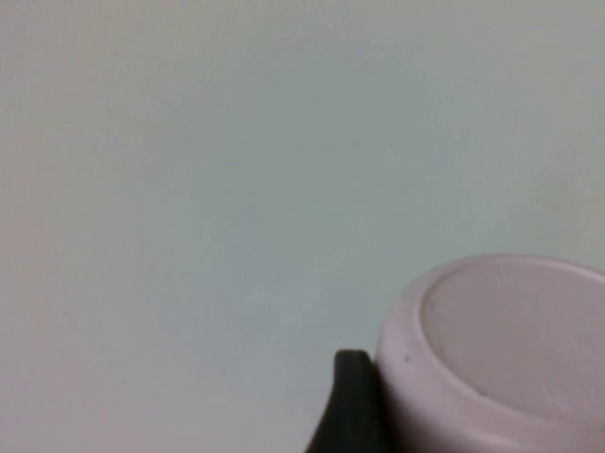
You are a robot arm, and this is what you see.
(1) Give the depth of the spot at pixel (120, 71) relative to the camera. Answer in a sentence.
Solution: I'd say 16 inches.
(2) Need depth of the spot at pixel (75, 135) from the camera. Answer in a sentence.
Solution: I'd estimate 17 inches.
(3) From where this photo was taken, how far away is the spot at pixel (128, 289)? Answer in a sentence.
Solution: That's 18 inches.
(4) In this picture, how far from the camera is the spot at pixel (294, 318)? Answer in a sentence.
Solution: It's about 18 inches away.
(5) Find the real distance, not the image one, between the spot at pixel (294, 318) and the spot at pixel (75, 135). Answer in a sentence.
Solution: It's about 9 inches.
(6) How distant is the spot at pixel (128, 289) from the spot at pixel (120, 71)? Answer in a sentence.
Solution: I'd say 7 inches.
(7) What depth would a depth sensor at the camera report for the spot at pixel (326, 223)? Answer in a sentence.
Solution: It's about 17 inches away.
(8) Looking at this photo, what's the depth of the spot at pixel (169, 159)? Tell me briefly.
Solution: Somewhere near 17 inches.
